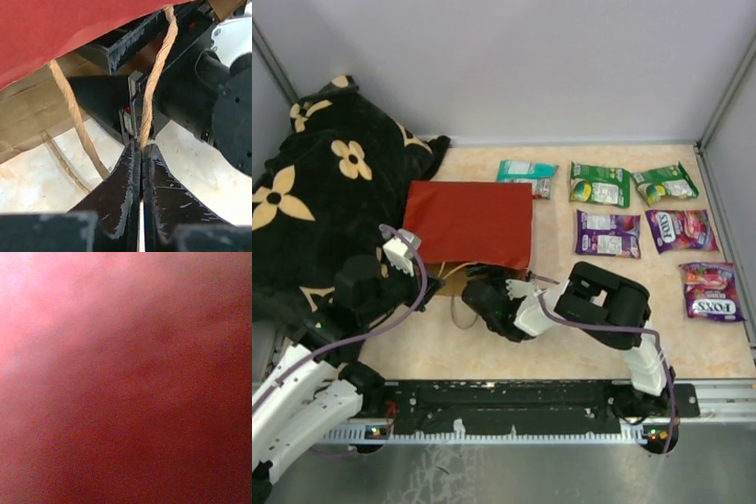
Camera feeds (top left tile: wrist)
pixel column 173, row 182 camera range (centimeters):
10.2
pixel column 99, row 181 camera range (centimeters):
32.3
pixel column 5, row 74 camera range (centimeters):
16.1
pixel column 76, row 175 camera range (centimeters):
31.9
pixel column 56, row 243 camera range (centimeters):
3.4
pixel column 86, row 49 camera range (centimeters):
22.0
